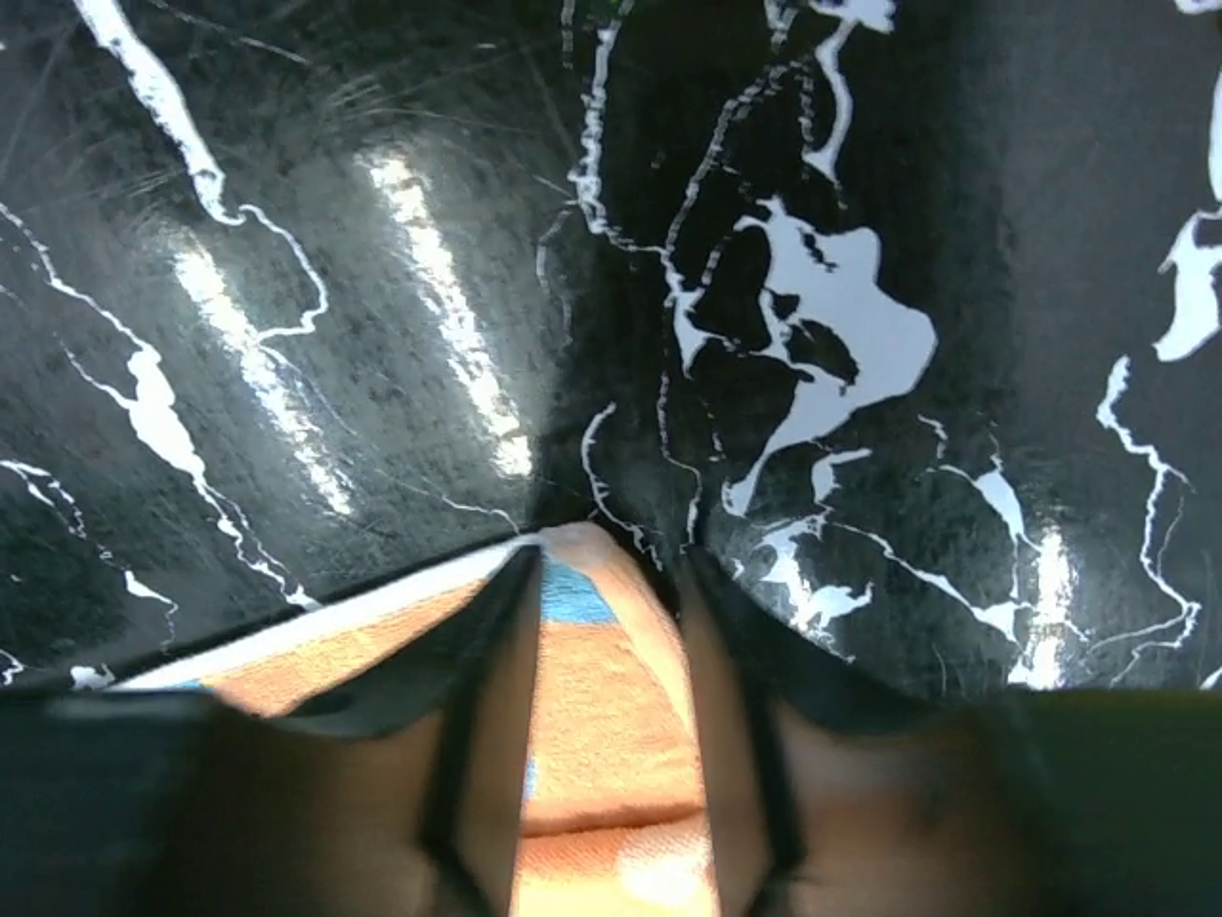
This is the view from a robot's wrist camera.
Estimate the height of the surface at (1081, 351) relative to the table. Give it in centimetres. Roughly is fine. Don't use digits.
Zero centimetres.
